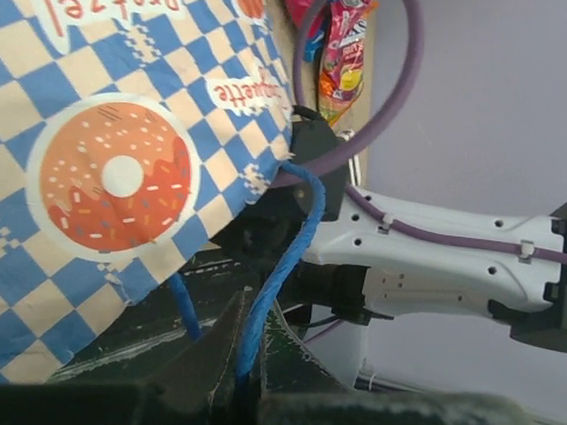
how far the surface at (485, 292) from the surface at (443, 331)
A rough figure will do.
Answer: ~23 inches
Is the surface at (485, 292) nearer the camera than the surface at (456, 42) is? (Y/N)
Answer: Y.
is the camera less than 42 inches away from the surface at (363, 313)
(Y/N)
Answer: Y.
